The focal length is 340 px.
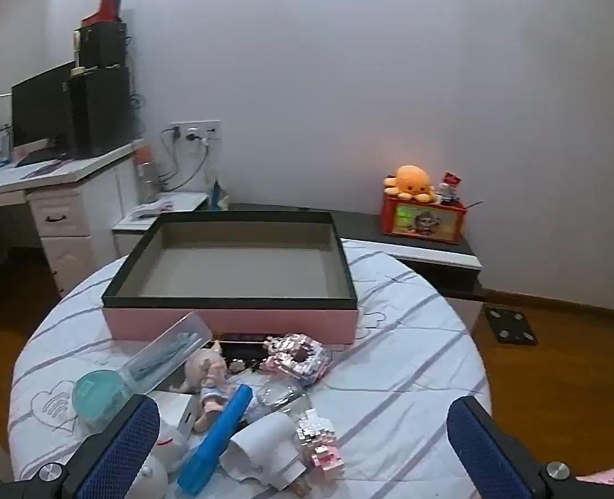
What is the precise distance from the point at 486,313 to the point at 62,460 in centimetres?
177.9

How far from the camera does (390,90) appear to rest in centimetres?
129.4

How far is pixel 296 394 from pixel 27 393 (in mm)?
295

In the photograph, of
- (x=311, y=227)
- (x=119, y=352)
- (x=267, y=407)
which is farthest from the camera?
(x=311, y=227)

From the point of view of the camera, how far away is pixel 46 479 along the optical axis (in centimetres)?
4.9

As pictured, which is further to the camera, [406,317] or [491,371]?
[491,371]

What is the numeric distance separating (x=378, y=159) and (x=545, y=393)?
4.071 ft

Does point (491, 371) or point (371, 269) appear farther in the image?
point (491, 371)

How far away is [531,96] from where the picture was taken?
1192mm

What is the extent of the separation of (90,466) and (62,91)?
69.81 inches

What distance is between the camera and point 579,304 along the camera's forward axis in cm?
160.5

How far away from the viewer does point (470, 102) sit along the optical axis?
1.266m

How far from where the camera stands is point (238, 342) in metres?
0.338

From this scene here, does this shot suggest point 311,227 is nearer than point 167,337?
No

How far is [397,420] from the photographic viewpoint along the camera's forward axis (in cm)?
27.6

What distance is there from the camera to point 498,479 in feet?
0.208

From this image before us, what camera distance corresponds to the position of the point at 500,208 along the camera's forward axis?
1455mm

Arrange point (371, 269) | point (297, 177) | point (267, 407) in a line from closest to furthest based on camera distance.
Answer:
point (267, 407) < point (371, 269) < point (297, 177)

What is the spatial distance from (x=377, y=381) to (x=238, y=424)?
0.471ft

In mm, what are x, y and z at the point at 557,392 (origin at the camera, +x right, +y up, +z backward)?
(1101, -569, -1106)

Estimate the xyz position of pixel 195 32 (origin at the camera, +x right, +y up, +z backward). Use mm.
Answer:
(-466, 966, -1225)

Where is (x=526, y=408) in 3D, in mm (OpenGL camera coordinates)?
(874, -584, -1042)

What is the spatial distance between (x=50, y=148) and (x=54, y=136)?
0.126 metres
